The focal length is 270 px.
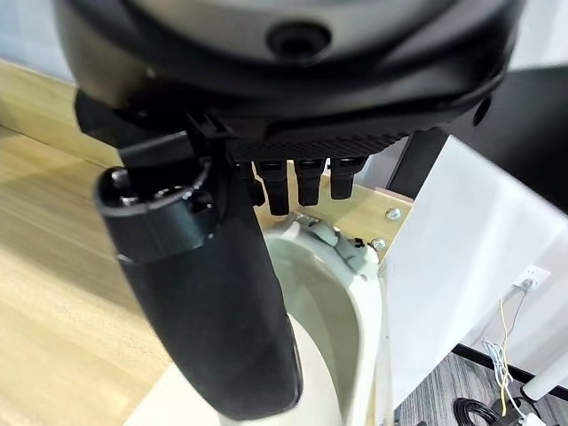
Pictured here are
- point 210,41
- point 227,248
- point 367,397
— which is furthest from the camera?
point 367,397

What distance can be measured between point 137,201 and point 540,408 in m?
1.377

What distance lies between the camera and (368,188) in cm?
22.6

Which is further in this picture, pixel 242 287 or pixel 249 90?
pixel 242 287

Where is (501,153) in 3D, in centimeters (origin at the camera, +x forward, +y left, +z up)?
(6.9, -5.7, 1.8)

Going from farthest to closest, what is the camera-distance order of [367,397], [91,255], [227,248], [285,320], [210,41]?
[91,255] → [367,397] → [285,320] → [227,248] → [210,41]

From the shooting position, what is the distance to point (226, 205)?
6.1 cm

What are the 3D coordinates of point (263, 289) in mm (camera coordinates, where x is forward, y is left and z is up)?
(74, 6, -19)

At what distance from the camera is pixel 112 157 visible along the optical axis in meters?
0.334

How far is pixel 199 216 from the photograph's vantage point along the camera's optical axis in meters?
0.057

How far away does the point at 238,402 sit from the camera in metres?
0.090

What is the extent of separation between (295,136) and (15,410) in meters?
0.194

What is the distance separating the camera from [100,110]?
0.181 feet

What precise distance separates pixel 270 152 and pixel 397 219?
7.25 inches

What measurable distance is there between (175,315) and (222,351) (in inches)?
0.75

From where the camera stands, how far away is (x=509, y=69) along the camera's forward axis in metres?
0.074

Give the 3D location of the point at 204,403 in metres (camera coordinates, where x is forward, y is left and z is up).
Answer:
(0.146, 0.043, -0.099)

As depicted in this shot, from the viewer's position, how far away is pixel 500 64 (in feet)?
0.127

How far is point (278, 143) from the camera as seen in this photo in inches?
2.87

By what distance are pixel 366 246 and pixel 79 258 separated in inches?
9.98

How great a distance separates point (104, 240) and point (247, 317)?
255 millimetres

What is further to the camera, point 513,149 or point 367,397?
point 367,397

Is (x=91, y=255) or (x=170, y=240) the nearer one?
(x=170, y=240)
